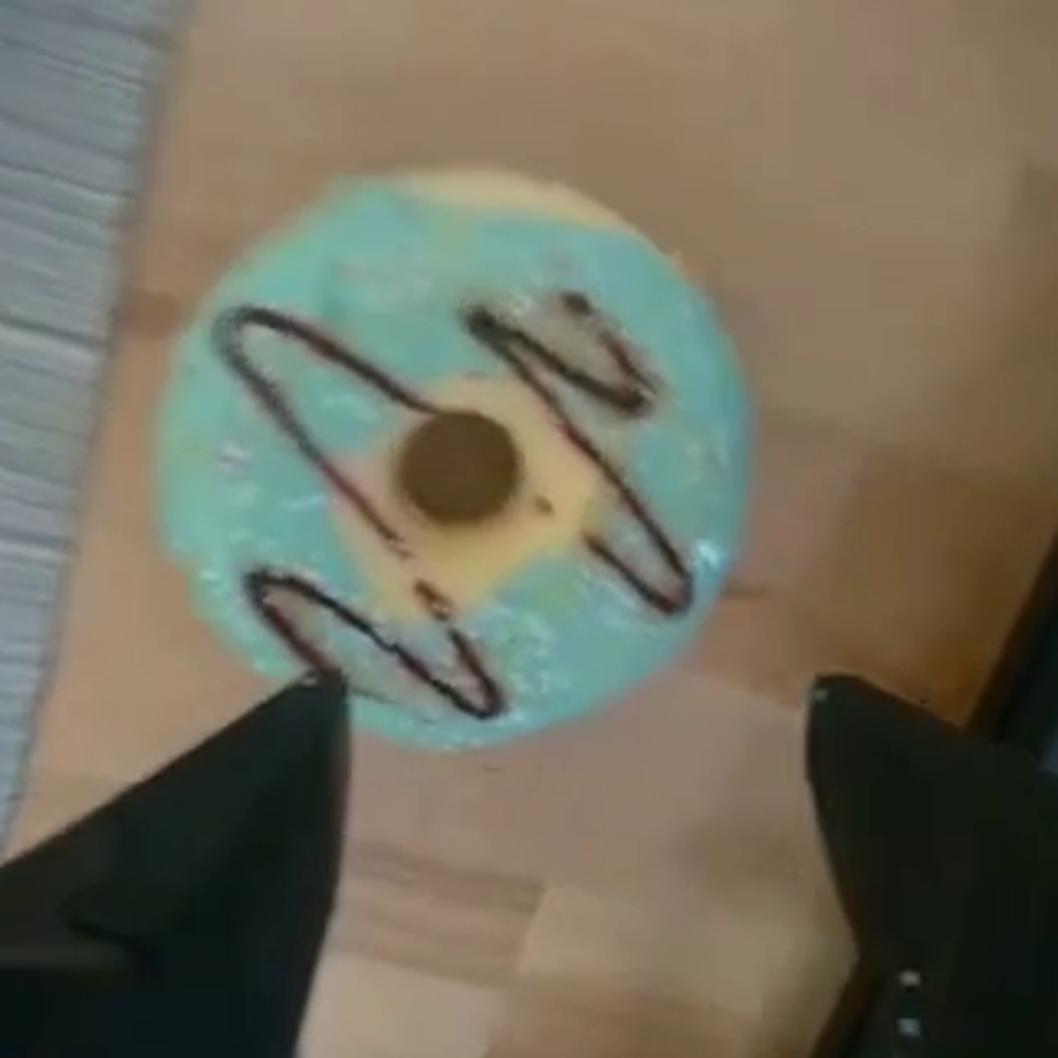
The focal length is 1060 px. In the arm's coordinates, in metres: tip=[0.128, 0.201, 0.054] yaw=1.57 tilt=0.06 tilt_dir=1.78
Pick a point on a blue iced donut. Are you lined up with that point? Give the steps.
Blue iced donut: pixel (612, 530)
Spot straight below the gripper: (533, 498)
Gap right in the picture ≈ 0.013 m
Gap up in the picture ≈ -0.006 m
Picture right, in the arm's axes = (cos(yaw), sin(yaw)) = (cos(1.57), sin(1.57)) = (0.001, 1.000)
Picture up, in the arm's axes = (-sin(yaw), cos(yaw)) = (-1.000, 0.001)
Move = gap right × picture right + gap up × picture up = 0.013 × (0.001, 1.000) + (-0.006) × (-1.000, 0.001) = (0.006, 0.013) m
New position = tip + move = (0.128, 0.201) + (0.006, 0.013) = (0.134, 0.214) m
Length of the move = √(0.006² + 0.013²) = 0.014 m
Lined up (within 0.02 m)? 0.014 < 0.02, so yes
